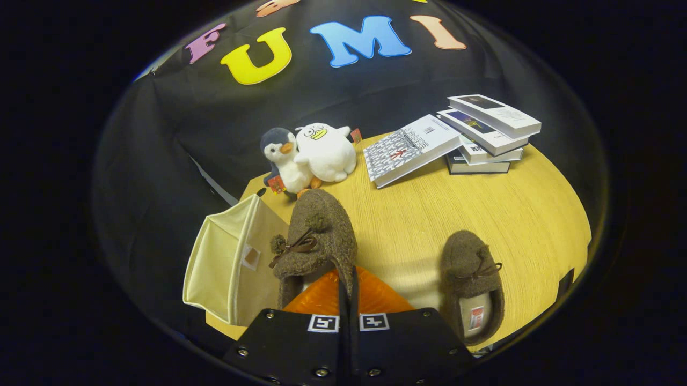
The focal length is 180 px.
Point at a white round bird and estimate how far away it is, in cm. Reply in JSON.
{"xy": [325, 146], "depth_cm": 43.5}
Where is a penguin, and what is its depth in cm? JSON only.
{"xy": [277, 141], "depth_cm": 40.1}
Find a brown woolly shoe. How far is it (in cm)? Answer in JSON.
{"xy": [470, 280], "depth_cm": 16.4}
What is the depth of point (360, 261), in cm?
31.7
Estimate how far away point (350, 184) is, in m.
0.475
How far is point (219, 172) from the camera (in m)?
0.799
